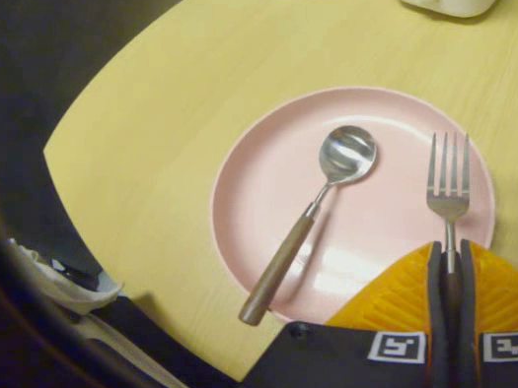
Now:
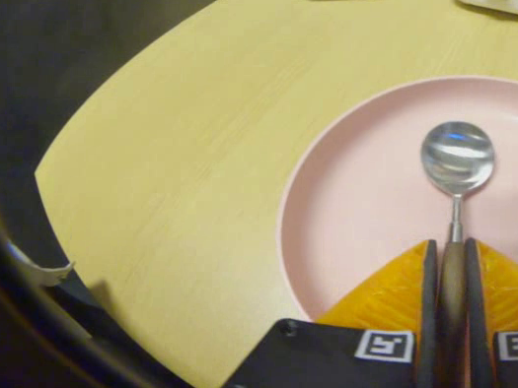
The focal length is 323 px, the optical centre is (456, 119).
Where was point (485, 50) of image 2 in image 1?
[407, 53]
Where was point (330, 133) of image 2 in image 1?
[255, 132]
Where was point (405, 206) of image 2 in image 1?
[300, 189]
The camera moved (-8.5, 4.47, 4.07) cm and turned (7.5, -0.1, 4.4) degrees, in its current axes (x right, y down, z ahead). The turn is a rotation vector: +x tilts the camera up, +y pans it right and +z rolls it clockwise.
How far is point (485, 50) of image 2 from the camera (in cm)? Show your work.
In image 1: (407, 53)
Lens distortion: too large to triangulate
Estimated depth ≈ 30.7 cm
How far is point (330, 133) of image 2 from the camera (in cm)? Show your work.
In image 1: (255, 132)
Lens distortion: too large to triangulate
Estimated depth ≈ 18.0 cm
